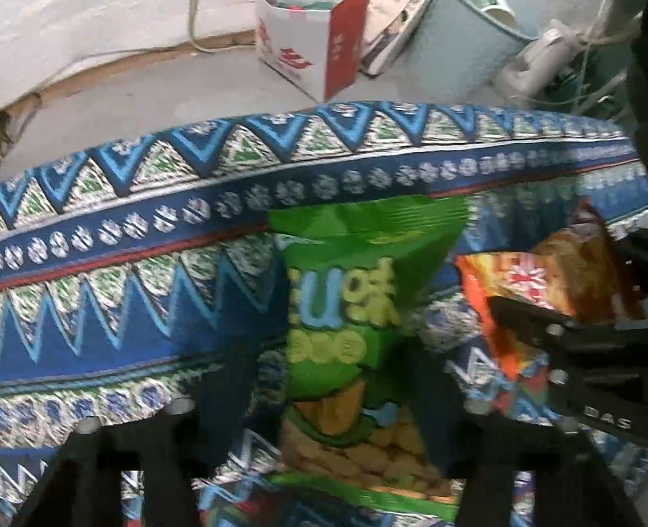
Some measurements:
Looking at this photo, what's the depth of the spot at pixel (540, 59)?
Somewhere near 24.4 inches.
Given 7 inches, is the patterned tablecloth at pixel (114, 240) nearer the camera than that? Return a boolean.
True
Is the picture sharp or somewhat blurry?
Somewhat blurry.
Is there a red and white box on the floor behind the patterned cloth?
Yes, there is.
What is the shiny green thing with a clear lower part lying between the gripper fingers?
It is a snack bag.
is the pale blue bin at pixel (476, 27) further away than 40 inches from cam
Return a boolean.
False
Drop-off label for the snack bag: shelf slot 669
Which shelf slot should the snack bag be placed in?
The snack bag should go in shelf slot 669.
